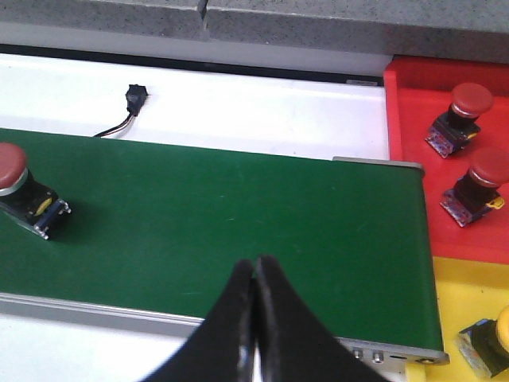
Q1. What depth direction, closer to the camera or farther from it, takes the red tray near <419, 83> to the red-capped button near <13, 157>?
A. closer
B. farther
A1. A

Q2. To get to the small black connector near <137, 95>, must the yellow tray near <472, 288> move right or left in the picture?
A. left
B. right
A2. A

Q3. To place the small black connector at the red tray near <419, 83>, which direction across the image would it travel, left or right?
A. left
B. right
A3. B

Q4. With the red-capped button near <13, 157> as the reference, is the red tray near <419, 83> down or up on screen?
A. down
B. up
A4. B

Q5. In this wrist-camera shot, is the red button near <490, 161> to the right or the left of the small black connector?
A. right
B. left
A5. A

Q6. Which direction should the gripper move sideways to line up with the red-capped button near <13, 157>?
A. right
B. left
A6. B

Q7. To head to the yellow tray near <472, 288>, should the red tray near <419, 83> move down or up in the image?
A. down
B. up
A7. A

